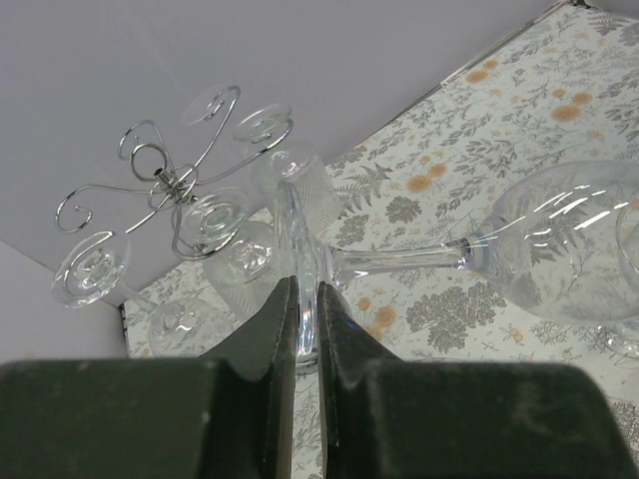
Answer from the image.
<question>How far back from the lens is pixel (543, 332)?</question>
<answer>approx. 466 mm</answer>
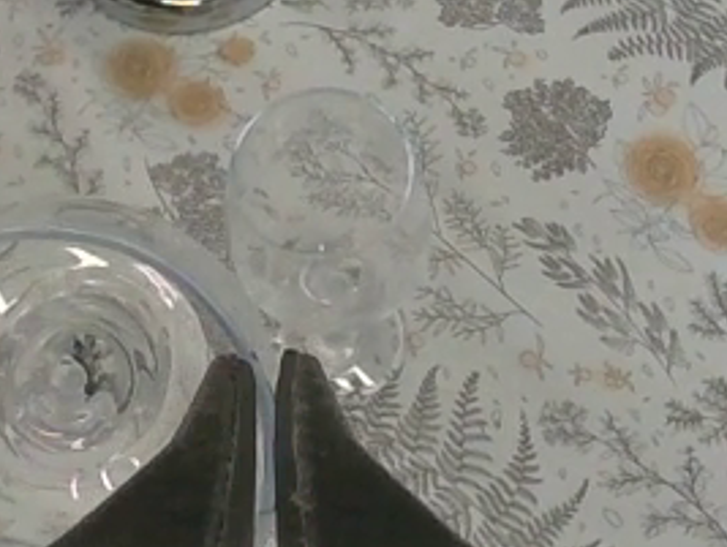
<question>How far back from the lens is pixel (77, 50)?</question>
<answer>approx. 597 mm</answer>
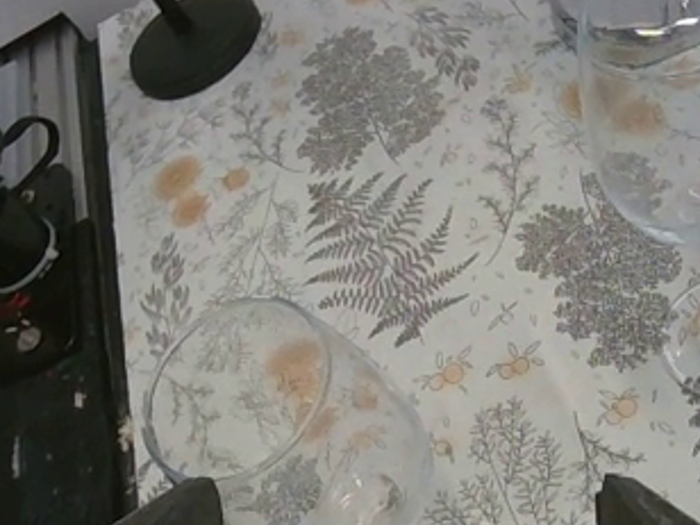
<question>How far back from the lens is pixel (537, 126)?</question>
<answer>approx. 549 mm</answer>
